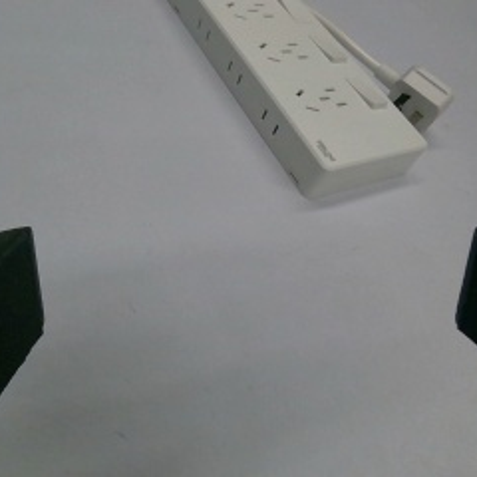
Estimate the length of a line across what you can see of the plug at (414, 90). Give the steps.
True size ≈ 3.4 cm
Endpoints: (401, 77), (438, 114)
Size in the image = √((438 − 401)² + (114 − 77)²) = 52 px
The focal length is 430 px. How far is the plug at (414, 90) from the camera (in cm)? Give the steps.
Distance from the camera = focal length × true size ÷ size in the image = 430 × 3.4 ÷ 52 = 28.1 cm
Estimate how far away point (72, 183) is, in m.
0.201
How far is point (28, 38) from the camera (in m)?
0.248
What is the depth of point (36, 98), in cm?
22.4
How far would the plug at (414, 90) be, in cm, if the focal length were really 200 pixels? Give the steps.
Distance from the camera = focal length × true size ÷ size in the image = 200 × 3.4 ÷ 52 = 13.1 cm
